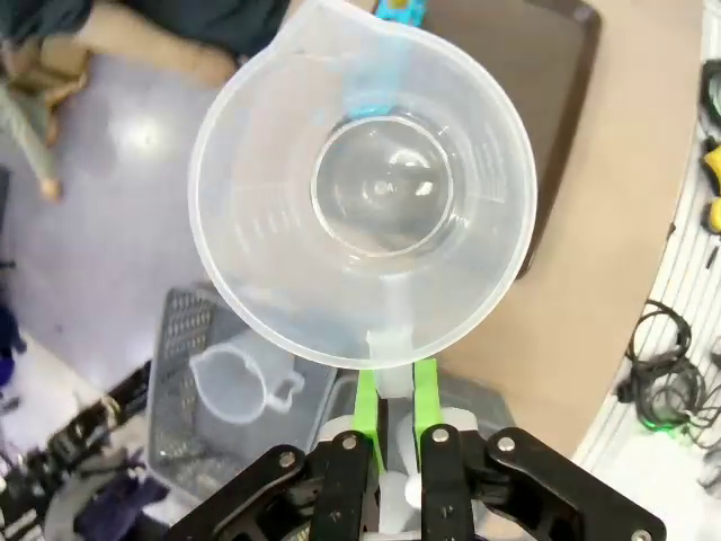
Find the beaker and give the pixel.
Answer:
(362, 192)

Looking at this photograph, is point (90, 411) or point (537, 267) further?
point (90, 411)

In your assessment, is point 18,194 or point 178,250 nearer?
point 178,250

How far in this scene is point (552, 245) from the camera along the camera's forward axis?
479 mm

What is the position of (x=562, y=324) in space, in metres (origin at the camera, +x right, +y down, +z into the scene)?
(0.262, 0.061, 0.490)

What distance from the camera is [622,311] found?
47.1 centimetres

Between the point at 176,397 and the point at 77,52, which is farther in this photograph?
the point at 77,52

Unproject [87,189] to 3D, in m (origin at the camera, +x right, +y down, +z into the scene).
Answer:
(-1.352, -0.429, 1.662)

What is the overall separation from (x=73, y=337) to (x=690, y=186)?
2.550 metres

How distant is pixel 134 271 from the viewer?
1.664m

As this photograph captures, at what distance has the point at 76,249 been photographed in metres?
1.730

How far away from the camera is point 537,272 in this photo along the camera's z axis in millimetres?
487

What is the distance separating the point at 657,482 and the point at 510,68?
2.570ft

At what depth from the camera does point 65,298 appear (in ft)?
5.896

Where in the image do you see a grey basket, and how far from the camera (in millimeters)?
(185,339), 517 millimeters

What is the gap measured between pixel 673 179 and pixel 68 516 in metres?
2.055

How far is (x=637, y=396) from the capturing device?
1.909 feet

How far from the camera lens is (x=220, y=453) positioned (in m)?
0.598

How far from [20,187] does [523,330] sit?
104.08 inches
